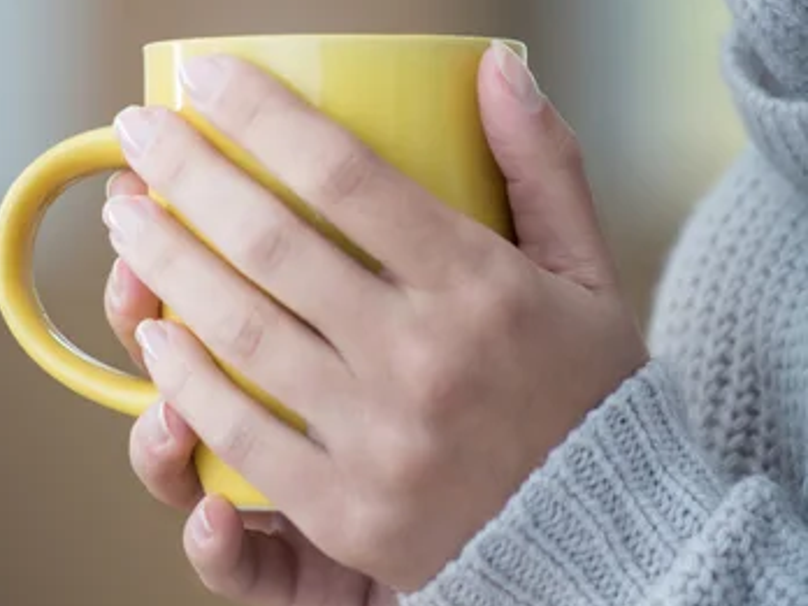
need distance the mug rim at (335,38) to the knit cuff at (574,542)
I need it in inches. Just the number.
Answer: 5.3
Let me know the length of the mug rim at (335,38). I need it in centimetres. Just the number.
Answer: 8.8
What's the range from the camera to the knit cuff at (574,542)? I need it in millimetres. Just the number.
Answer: 552
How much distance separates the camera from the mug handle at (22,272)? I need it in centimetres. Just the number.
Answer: 58.4
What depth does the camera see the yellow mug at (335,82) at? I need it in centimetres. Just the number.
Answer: 53.7
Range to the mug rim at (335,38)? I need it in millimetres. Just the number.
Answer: 532
